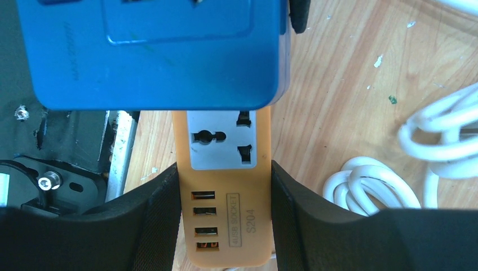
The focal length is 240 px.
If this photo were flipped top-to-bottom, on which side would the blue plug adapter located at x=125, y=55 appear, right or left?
Left.
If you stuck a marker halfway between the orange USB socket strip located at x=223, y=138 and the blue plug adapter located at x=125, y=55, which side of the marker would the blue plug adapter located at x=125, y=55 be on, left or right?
Left.
